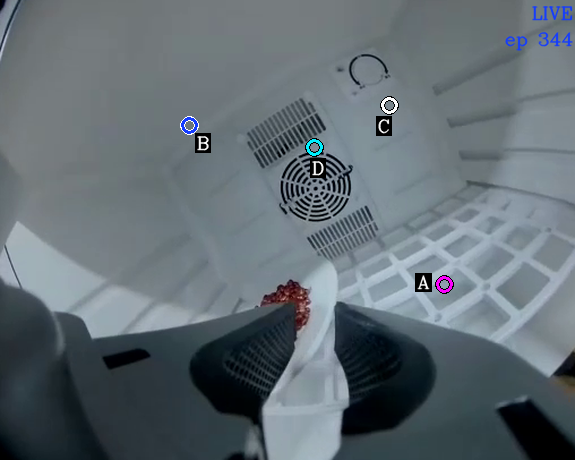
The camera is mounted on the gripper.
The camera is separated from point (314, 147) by 17 centimeters.
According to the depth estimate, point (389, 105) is 14 centimeters from the camera.
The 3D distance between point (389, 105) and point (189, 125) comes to 23 centimeters.
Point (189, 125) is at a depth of 17 centimeters.
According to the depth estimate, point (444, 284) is 8 centimeters from the camera.
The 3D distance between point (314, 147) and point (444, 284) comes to 17 centimeters.
